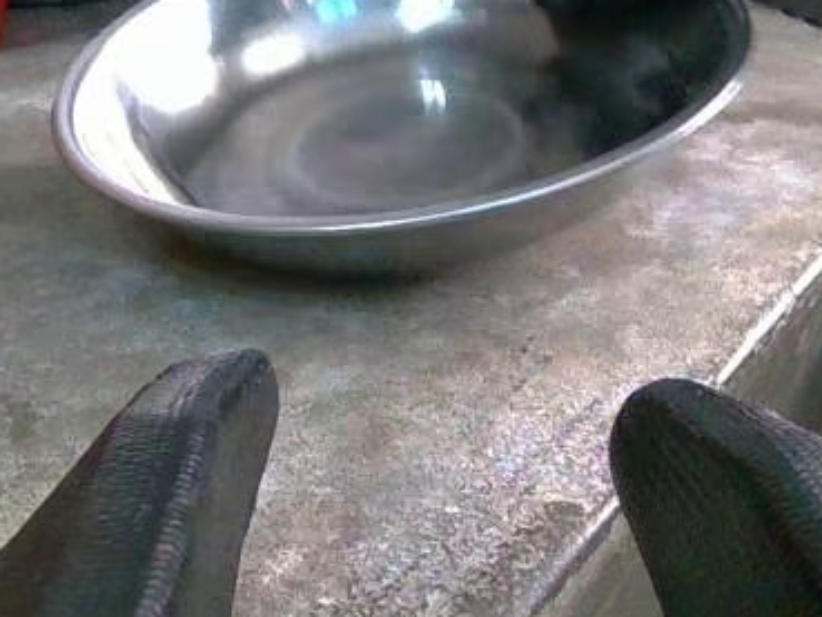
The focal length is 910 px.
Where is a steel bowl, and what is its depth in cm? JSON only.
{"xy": [350, 103], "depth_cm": 26.6}
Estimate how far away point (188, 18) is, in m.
0.252
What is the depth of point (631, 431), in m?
0.108
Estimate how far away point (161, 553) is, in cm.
6.4
